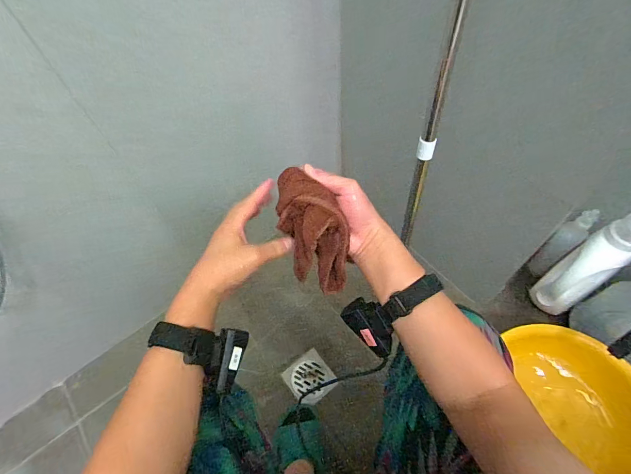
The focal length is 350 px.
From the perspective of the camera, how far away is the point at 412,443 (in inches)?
16.50

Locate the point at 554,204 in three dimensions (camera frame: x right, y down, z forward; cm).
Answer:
(51.4, -7.0, 74.5)

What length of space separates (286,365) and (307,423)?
13.0cm

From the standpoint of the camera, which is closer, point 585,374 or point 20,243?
point 20,243

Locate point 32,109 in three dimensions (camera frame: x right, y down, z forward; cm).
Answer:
(-36.4, -16.4, 44.6)

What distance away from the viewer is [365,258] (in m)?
0.414

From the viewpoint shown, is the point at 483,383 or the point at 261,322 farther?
the point at 261,322

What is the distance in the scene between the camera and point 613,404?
0.630 metres

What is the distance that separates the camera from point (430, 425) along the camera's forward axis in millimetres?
413

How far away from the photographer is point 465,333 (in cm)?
38.0

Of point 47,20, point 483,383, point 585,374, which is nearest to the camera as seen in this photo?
point 483,383

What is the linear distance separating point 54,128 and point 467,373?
0.602m

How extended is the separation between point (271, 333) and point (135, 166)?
468 mm

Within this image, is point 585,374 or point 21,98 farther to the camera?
point 585,374

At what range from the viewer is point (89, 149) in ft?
1.710

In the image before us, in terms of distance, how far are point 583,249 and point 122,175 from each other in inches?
33.88

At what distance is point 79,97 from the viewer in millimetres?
470

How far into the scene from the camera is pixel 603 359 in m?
0.631

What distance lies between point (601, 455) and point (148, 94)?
3.276 ft

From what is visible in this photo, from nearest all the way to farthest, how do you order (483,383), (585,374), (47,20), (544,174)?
(483,383)
(47,20)
(585,374)
(544,174)

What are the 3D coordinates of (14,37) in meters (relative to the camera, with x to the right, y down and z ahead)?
(-0.341, -0.225, 0.392)

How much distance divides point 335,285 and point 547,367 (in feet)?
1.839

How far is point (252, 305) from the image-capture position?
831 mm
